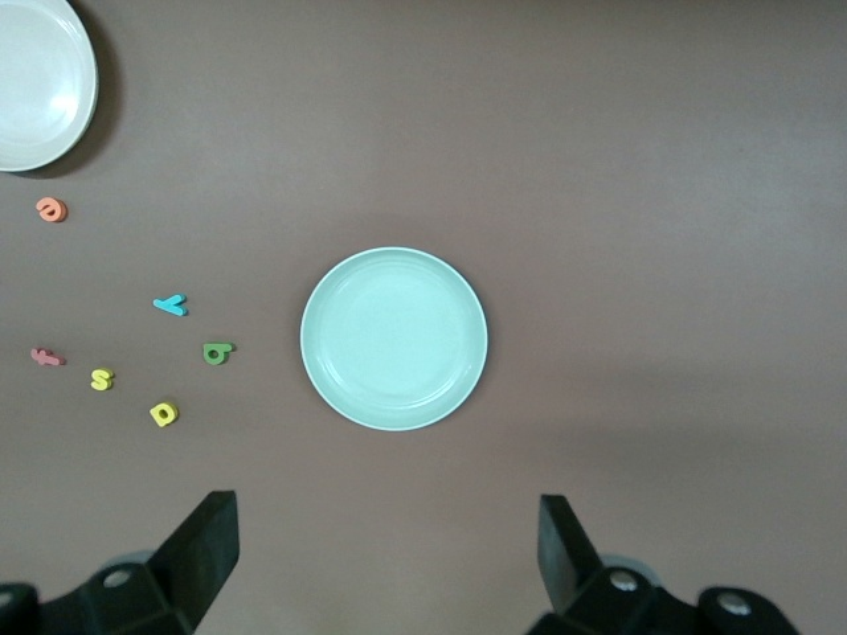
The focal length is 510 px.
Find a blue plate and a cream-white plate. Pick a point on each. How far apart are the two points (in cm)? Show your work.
Blue plate: pixel (392, 330), depth: about 56.0 cm
Cream-white plate: pixel (48, 65), depth: about 52.9 cm
Gap in the image plane: about 45.2 cm
Depth gap = 56.0 - 52.9 = 3.1 cm
Total distance = sqrt(gap in the image plane^2 + depth gap^2) = sqrt(45.2^2 + 3.1^2) = 45.3 cm
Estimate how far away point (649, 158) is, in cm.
52.5
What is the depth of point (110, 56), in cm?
53.2
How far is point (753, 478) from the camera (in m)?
0.573
